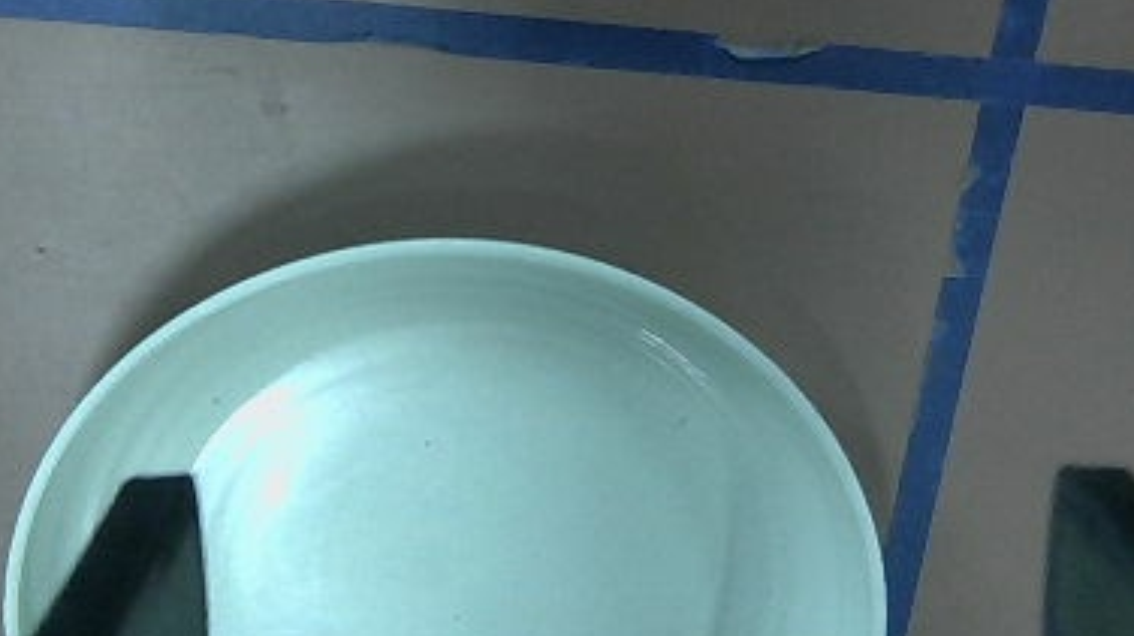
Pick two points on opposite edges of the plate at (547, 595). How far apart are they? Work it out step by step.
True size ≈ 19.1 cm
Edges: (10, 568), (879, 568)
Apparent size = 879 − 10 = 869 px
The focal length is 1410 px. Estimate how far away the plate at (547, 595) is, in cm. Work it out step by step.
Distance from the camera = focal length × true size / apparent size = 1410 × 19.1 / 869 = 31.0 cm
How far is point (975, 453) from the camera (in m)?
0.33
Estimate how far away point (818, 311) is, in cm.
31.9
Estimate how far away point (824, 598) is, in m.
0.32
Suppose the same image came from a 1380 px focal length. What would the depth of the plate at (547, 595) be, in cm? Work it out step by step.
Distance from the camera = focal length × true size / apparent size = 1380 × 19.1 / 869 = 30.3 cm
